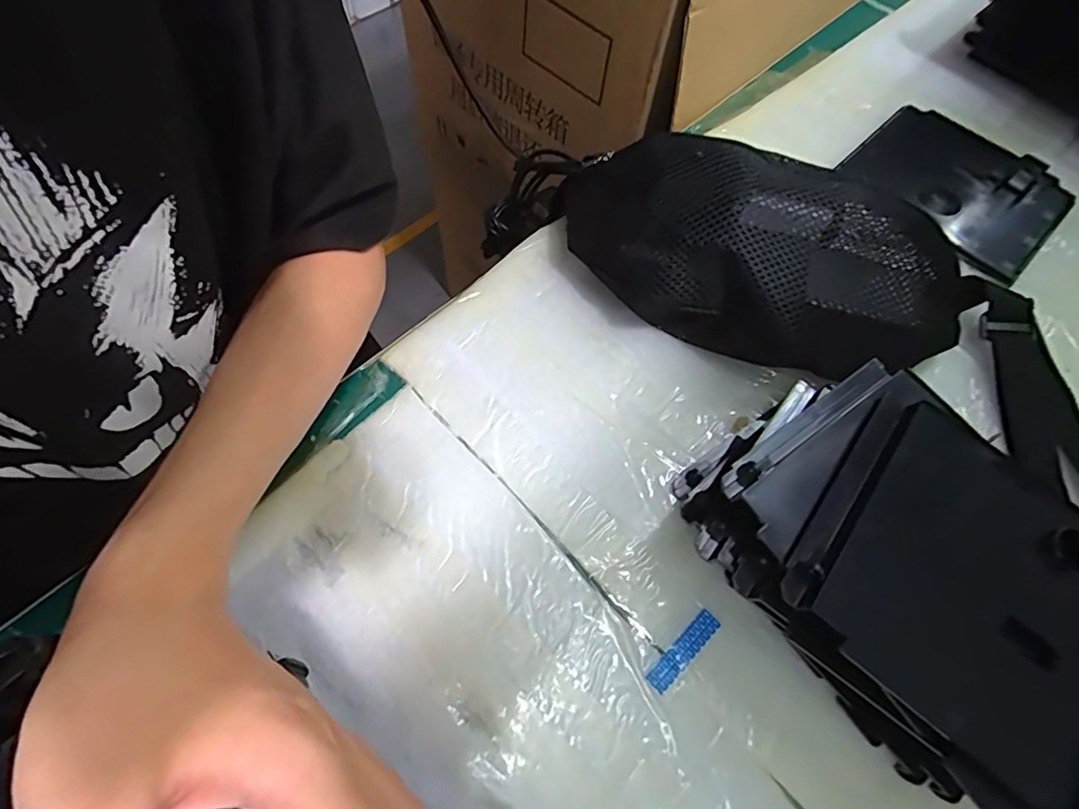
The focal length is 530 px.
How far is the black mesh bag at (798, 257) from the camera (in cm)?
33.7
